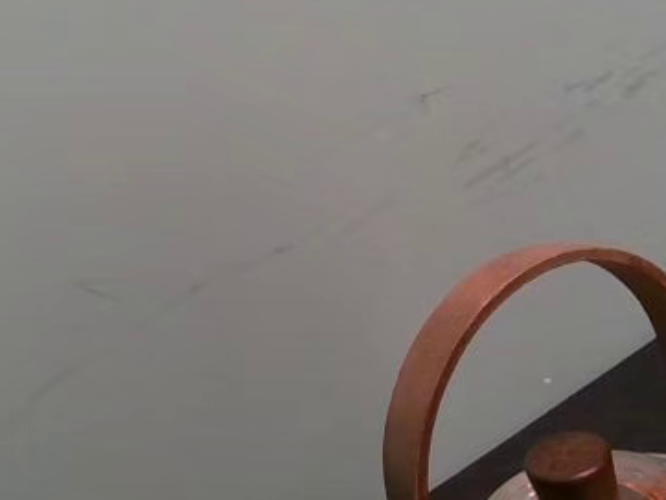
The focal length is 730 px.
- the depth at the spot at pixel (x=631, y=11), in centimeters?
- It's about 46.4 centimeters away.
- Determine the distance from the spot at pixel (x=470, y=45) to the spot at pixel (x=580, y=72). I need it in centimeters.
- Estimated: 7.9 centimeters.
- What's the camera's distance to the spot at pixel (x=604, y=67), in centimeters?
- It's roughly 46.4 centimeters from the lens.
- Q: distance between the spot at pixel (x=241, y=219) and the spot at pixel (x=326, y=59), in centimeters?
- I'd say 10.1 centimeters.
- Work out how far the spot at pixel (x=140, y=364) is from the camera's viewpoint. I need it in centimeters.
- I'd say 40.5 centimeters.
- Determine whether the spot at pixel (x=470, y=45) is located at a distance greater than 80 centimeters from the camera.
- no
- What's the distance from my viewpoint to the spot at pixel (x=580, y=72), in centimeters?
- Estimated at 46.0 centimeters.
